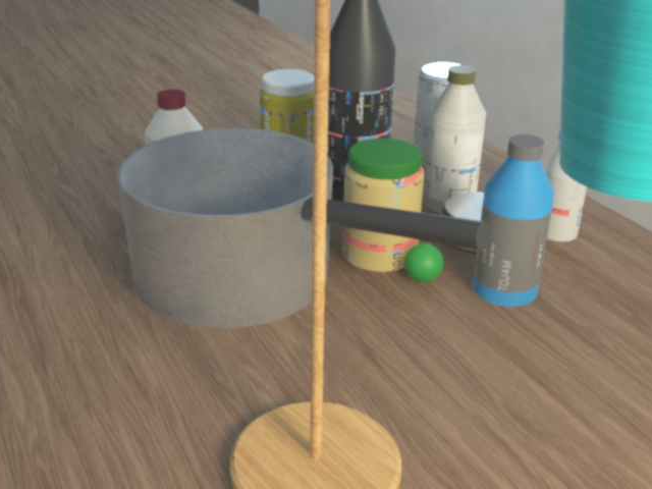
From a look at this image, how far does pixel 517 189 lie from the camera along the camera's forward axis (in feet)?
2.39

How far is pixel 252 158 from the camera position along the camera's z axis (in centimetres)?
86.5

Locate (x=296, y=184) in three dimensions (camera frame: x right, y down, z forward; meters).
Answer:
(-0.030, -0.062, 0.854)

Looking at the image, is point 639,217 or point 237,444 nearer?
point 237,444

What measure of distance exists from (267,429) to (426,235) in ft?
0.62

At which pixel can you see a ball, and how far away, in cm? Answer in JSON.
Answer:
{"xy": [424, 262], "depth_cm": 79.1}

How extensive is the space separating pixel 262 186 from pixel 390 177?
0.546ft

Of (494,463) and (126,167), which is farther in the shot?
(126,167)

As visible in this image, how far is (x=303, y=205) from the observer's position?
2.334ft

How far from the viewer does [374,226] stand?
2.187 ft

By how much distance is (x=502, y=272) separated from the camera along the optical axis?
765mm

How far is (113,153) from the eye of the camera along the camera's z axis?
108.1cm

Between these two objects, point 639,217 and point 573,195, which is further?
point 639,217

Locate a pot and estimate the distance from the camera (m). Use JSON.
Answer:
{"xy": [248, 248], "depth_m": 0.701}

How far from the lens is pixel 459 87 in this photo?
34.92 inches

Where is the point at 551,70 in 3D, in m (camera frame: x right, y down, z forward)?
(0.358, -0.276, 1.324)

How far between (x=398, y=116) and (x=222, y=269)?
58.0 cm

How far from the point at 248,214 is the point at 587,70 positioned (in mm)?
398

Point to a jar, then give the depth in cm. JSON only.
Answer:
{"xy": [381, 185], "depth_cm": 77.4}

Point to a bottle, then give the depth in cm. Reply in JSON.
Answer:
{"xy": [514, 225], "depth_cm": 73.9}

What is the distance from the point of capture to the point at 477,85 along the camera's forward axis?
149.9 centimetres
